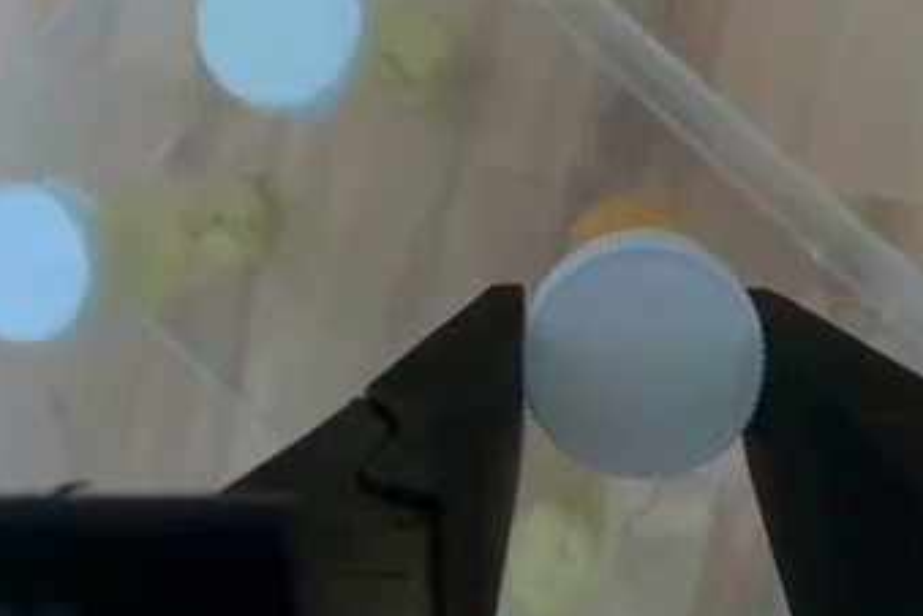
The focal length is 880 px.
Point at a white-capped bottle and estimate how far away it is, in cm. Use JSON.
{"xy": [641, 355], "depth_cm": 10.0}
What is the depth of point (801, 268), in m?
0.188
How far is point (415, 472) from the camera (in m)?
0.063
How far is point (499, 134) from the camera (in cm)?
19.4
